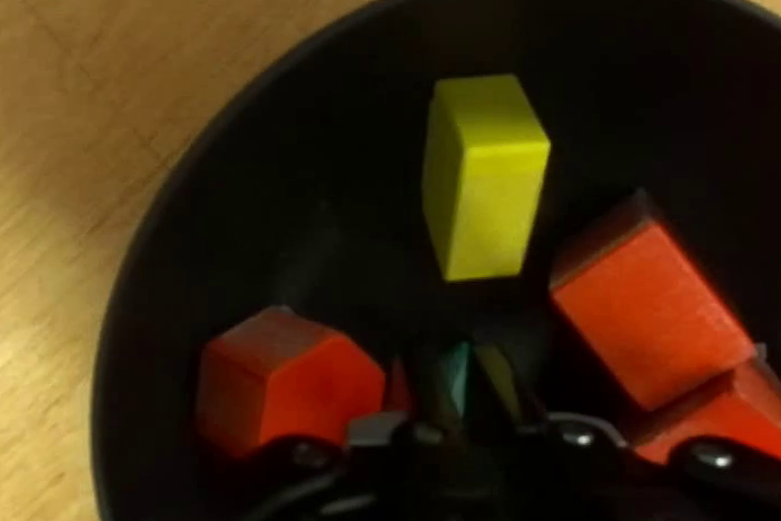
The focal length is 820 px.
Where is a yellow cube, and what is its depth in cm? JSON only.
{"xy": [490, 148], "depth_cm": 16.2}
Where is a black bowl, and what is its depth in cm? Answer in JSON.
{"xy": [698, 106], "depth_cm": 17.3}
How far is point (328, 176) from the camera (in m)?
0.201
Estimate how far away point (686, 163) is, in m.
0.187
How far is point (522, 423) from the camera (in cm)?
13.7
